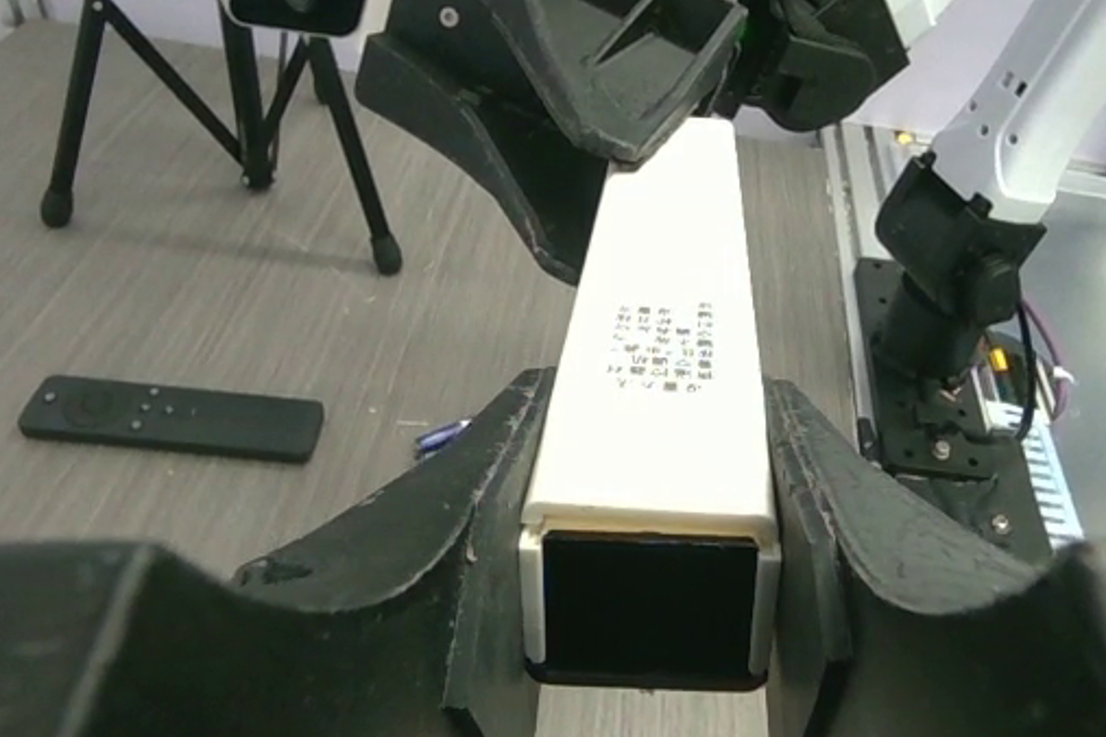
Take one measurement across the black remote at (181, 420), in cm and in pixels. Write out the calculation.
True size ≈ 15.2 cm
Endpoints: (28, 405), (317, 434)
Size in pixels = √((317 - 28)² + (434 - 405)²) = 290 px
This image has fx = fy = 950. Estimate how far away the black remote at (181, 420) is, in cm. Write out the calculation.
Distance = focal length × true size / size in pixels = 950 × 15.2 / 290 = 49.8 cm
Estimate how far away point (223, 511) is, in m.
0.482
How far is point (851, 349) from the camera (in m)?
0.650
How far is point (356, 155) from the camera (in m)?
0.596
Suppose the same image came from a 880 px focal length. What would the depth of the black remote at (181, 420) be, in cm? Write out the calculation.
Distance = focal length × true size / size in pixels = 880 × 15.2 / 290 = 46.1 cm
